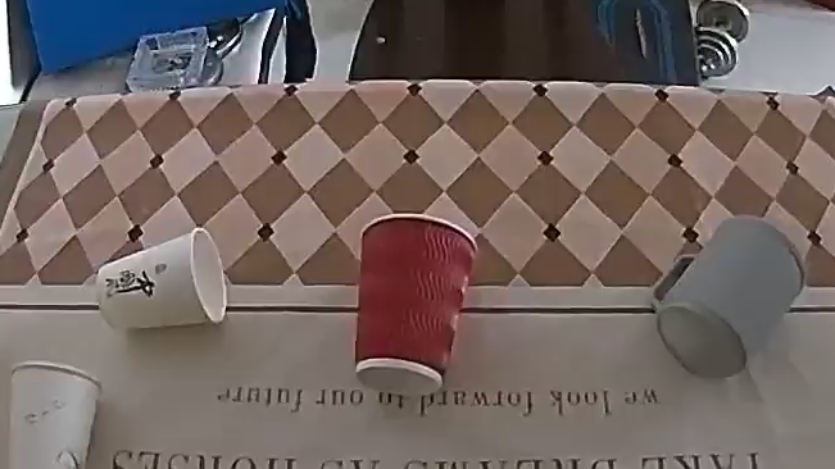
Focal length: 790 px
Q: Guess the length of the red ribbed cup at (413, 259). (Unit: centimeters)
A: 12.5 centimeters
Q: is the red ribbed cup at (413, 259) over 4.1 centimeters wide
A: Yes
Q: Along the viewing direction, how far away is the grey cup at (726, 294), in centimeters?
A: 55.0 centimeters
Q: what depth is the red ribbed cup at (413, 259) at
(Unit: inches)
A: 21.7 inches
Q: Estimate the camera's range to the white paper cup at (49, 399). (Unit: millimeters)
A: 487 millimeters
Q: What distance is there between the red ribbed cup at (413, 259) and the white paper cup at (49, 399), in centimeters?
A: 28.1 centimeters
